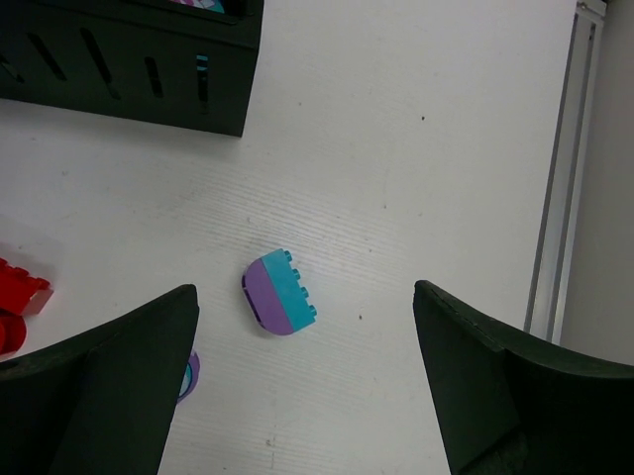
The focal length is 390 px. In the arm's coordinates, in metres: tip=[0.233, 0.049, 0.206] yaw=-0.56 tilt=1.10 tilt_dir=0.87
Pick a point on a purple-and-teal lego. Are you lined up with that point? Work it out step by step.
Purple-and-teal lego: pixel (278, 301)
Where the gripper would land if it went straight down: (258, 306)
Error right in the image ≈ 0.015 m
Error up in the image ≈ 0.005 m
Image right, in the arm's axes = (cos(yaw), sin(yaw)) = (cos(-0.56), sin(-0.56)) = (0.847, -0.531)
Image up, in the arm's axes = (-sin(yaw), cos(yaw)) = (0.531, 0.847)
Move = error right · image right + error up · image up = 0.015 · (0.847, -0.531) + 0.005 · (0.531, 0.847) = (0.015, -0.004) m
Target = tip + move = (0.233, 0.049) + (0.015, -0.004) = (0.248, 0.045) m
Length of the move = √(0.015² + (-0.004)²) = 0.016 m
Lined up (within 0.02 m)? 0.016 < 0.02, so yes
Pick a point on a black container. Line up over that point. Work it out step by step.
Black container: pixel (161, 61)
Where the gripper would land if it went straight down: (258, 306)
Error right in the image ≈ -0.071 m
Error up in the image ≈ 0.145 m
Image right, in the arm's axes = (cos(yaw), sin(yaw)) = (cos(-0.56), sin(-0.56)) = (0.847, -0.531)
Image up, in the arm's axes = (-sin(yaw), cos(yaw)) = (0.531, 0.847)
Move = error right · image right + error up · image up = -0.071 · (0.847, -0.531) + 0.145 · (0.531, 0.847) = (0.017, 0.161) m
Target = tip + move = (0.233, 0.049) + (0.017, 0.161) = (0.250, 0.210) m
Length of the move = √(0.017² + 0.161²) = 0.162 m
Lined up already (within 0.02 m)? 0.162 ≥ 0.02, so no
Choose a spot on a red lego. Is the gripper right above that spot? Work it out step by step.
Red lego: pixel (25, 294)
Where the gripper would land if it went straight down: (258, 306)
Error right in the image ≈ -0.154 m
Error up in the image ≈ 0.007 m
Image right, in the arm's axes = (cos(yaw), sin(yaw)) = (cos(-0.56), sin(-0.56)) = (0.847, -0.531)
Image up, in the arm's axes = (-sin(yaw), cos(yaw)) = (0.531, 0.847)
Move = error right · image right + error up · image up = -0.154 · (0.847, -0.531) + 0.007 · (0.531, 0.847) = (-0.127, 0.088) m
Target = tip + move = (0.233, 0.049) + (-0.127, 0.088) = (0.106, 0.137) m
Length of the move = √((-0.127)² + 0.088²) = 0.155 m
Lined up (within 0.02 m)? 0.155 ≥ 0.02, so no
